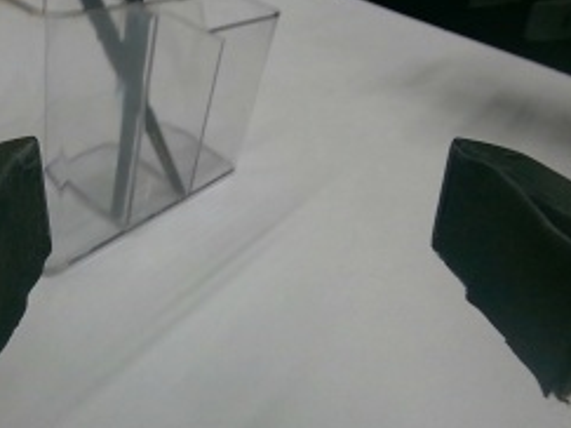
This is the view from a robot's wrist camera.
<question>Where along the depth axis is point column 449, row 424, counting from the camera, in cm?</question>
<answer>Around 19.0cm.</answer>
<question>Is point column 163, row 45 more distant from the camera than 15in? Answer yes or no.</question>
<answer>No.</answer>
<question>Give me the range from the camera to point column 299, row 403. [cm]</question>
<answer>Around 17.7cm.</answer>
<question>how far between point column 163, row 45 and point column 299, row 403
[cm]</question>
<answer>Around 13.0cm.</answer>
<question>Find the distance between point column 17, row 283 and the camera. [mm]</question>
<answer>Around 84mm.</answer>
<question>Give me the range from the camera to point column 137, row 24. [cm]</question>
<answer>Around 15.2cm.</answer>
